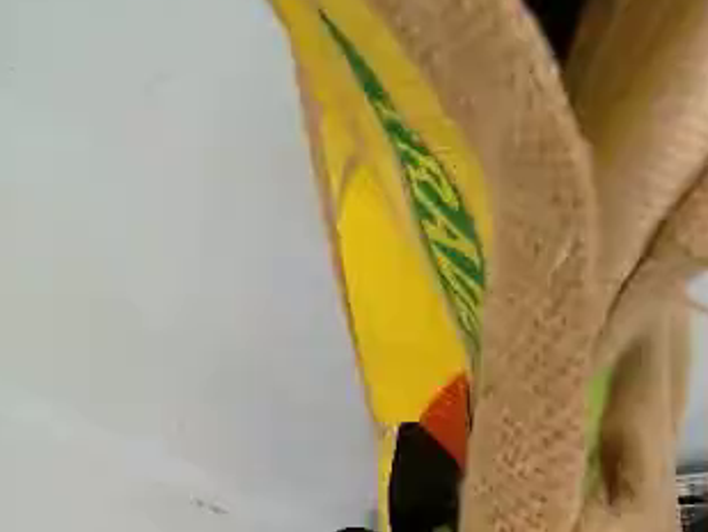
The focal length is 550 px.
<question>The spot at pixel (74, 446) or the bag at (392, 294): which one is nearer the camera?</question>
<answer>The bag at (392, 294)</answer>
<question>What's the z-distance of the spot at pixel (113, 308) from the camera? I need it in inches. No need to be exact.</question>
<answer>Approximately 33 inches</answer>
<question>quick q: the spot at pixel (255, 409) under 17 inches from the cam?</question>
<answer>No</answer>
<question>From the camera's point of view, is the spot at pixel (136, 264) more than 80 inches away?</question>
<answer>No</answer>
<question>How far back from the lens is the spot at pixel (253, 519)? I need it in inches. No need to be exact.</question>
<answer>Approximately 34 inches</answer>
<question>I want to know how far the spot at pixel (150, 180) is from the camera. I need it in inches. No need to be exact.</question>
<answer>Approximately 31 inches</answer>
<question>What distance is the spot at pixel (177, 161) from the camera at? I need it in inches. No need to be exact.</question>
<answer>Approximately 30 inches</answer>
